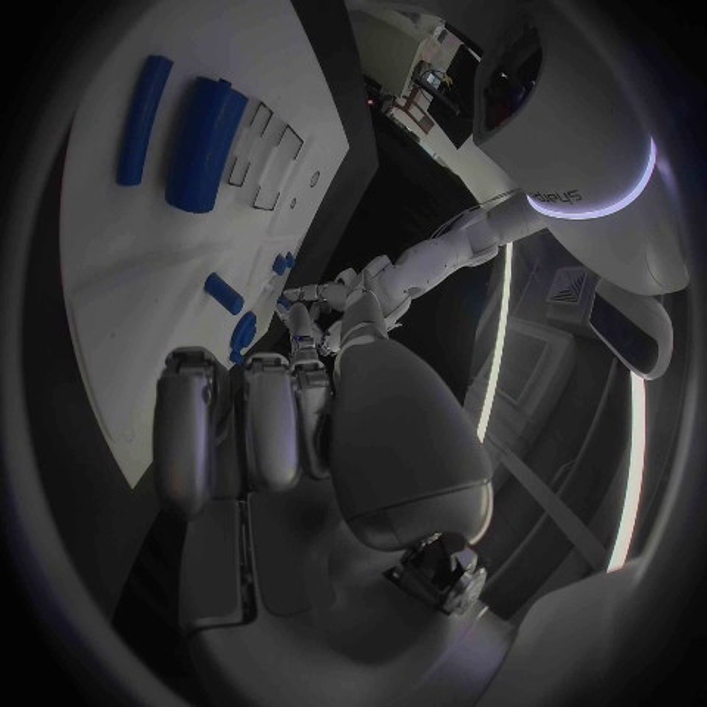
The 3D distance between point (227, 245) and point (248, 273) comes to 3 in.
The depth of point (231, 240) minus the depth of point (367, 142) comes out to -8 in.
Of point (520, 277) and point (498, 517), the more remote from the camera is point (520, 277).
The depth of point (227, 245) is 7 in.
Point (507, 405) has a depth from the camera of 82 in.
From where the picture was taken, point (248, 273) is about 10 in away.
